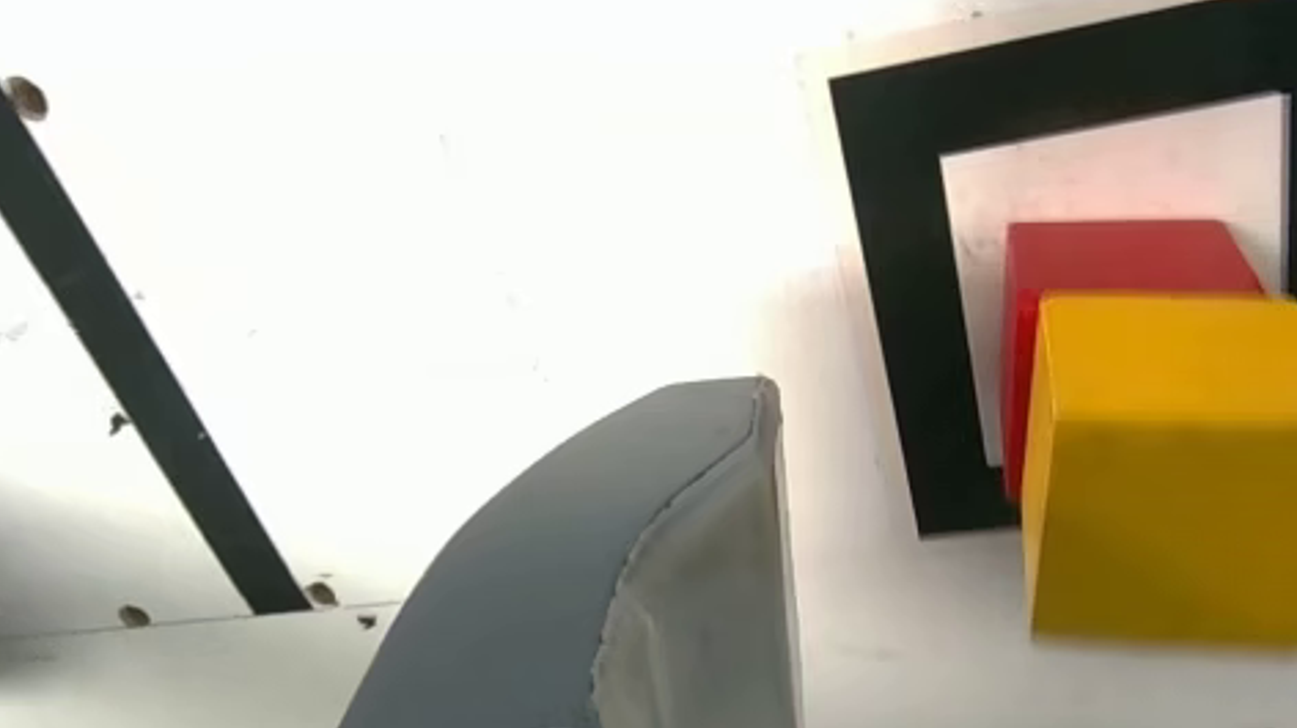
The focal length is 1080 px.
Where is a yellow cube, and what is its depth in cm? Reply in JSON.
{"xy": [1182, 471], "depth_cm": 14.6}
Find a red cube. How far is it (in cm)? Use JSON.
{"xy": [1119, 259], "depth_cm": 19.0}
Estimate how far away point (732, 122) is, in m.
0.207
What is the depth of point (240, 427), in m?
0.265
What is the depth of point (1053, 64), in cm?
19.2
